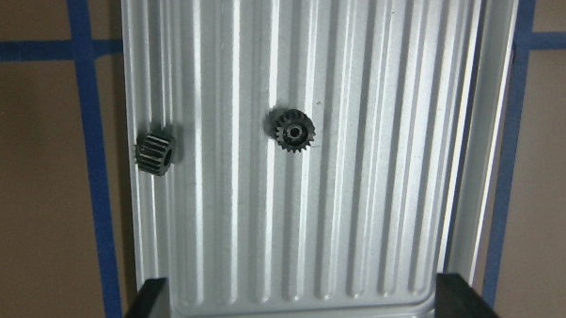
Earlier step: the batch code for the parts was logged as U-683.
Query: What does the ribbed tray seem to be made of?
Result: It seems to be made of metal.
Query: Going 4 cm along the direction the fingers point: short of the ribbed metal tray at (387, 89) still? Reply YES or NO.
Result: YES
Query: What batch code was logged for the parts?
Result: The batch code logged was U-683.
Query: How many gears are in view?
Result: Two gears
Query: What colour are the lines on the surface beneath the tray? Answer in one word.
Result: Blue
